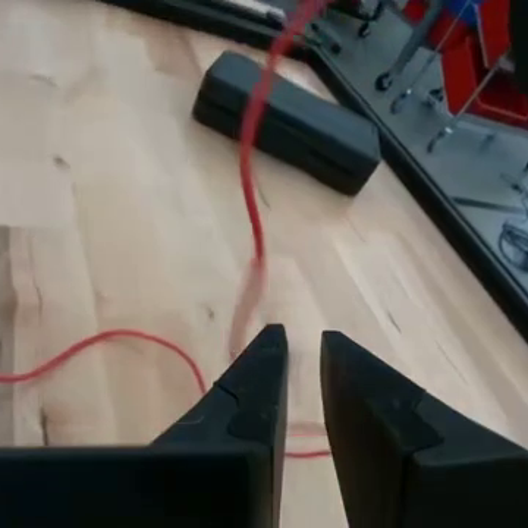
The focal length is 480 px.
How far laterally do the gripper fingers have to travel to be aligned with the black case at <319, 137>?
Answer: right by 3.5 cm
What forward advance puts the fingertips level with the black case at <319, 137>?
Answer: approximately 29.5 cm
